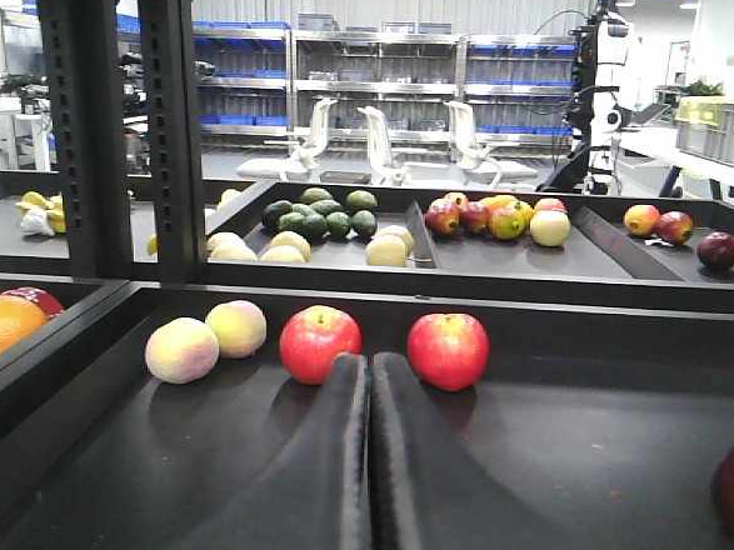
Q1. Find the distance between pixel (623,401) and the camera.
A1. 0.729m.

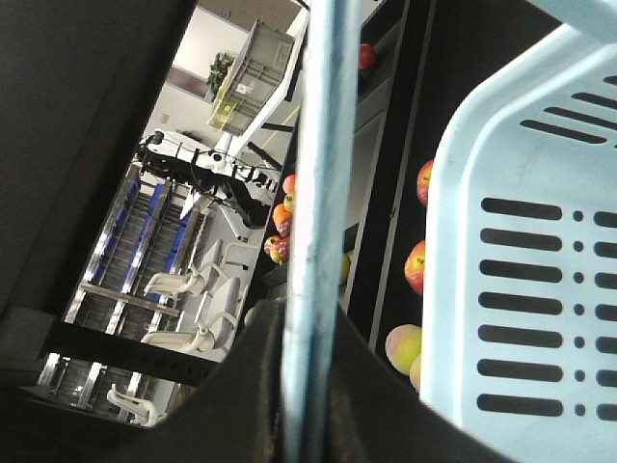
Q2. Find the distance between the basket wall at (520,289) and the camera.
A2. 0.247m.

